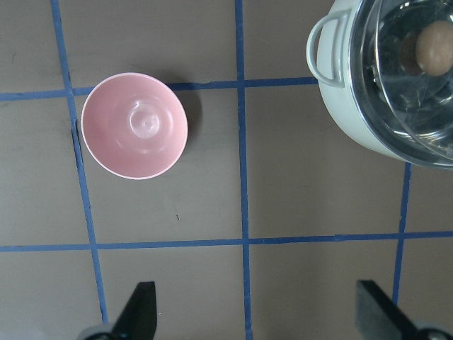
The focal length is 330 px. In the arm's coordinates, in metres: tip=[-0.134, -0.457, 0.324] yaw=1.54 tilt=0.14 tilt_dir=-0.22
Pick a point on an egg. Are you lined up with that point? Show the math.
Egg: at (434, 42)
Where the gripper would land: (242, 156)
Gap right in the image ≈ 0.214 m
Gap up in the image ≈ 0.145 m
Image right, in the arm's axes = (cos(yaw), sin(yaw)) = (cos(1.54), sin(1.54)) = (0.031, 1.000)
Image up, in the arm's axes = (-sin(yaw), cos(yaw)) = (-1.000, 0.031)
Move = gap right * image right + gap up * image up = 0.214 * (0.031, 1.000) + 0.145 * (-1.000, 0.031) = (-0.138, 0.218) m
Target = tip + move = (-0.134, -0.457) + (-0.138, 0.218) = (-0.272, -0.239) m
Length of the move = sqrt((-0.138)^2 + 0.218^2) = 0.258 m
Lined up (within 0.02 m)? 0.258 >= 0.02, so no
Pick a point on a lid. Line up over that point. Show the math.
Lid: at (414, 30)
Where the gripper would land: (242, 156)
Gap right in the image ≈ 0.197 m
Gap up in the image ≈ 0.160 m
Image right, in the arm's axes = (cos(yaw), sin(yaw)) = (cos(1.54), sin(1.54)) = (0.031, 1.000)
Image up, in the arm's axes = (-sin(yaw), cos(yaw)) = (-1.000, 0.031)
Move = gap right * image right + gap up * image up = 0.197 * (0.031, 1.000) + 0.160 * (-1.000, 0.031) = (-0.154, 0.202) m
Target = tip + move = (-0.134, -0.457) + (-0.154, 0.202) = (-0.288, -0.255) m
Length of the move = sqrt((-0.154)^2 + 0.202^2) = 0.254 m
Lined up before the move (within 0.02 m)? 0.254 >= 0.02, so no
